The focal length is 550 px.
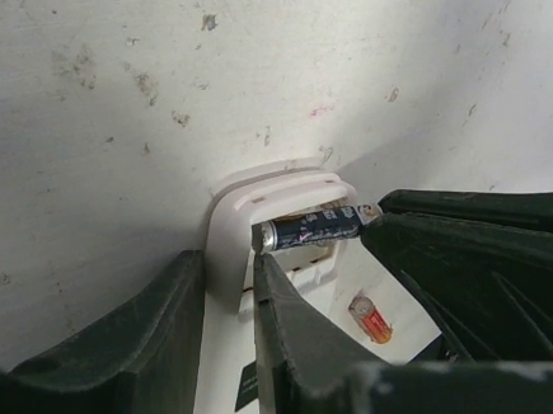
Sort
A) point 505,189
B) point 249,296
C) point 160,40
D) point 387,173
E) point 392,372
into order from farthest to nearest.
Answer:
point 505,189 → point 387,173 → point 249,296 → point 160,40 → point 392,372

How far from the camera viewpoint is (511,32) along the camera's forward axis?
252mm

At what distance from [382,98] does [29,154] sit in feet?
0.41

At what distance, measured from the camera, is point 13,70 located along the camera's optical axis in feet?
0.30

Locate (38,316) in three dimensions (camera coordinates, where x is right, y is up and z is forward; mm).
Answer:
(-53, -24, 120)

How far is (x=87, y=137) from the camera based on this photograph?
10.9cm

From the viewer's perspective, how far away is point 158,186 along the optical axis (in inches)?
5.12

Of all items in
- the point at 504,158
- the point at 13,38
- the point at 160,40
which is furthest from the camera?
the point at 504,158

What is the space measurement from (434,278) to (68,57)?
11.4cm

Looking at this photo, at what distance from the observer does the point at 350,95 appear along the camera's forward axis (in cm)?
17.6

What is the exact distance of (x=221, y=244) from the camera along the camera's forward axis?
0.15 meters

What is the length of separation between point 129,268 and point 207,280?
0.03 m

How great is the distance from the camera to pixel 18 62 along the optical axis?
0.09m

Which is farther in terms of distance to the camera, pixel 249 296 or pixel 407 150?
pixel 407 150

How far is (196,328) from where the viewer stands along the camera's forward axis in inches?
5.31

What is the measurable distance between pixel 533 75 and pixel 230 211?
226 mm

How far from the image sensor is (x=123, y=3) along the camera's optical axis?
4.04 inches

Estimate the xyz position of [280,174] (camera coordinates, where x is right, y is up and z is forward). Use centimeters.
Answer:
(0.1, 1.0, 16.5)

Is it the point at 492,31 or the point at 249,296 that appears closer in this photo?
the point at 249,296

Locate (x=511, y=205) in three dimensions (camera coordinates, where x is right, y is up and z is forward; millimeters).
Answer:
(67, 1, 161)

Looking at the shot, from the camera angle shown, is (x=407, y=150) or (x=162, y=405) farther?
(x=407, y=150)

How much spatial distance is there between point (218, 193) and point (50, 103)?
0.06 metres

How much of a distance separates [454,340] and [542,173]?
11.25 inches
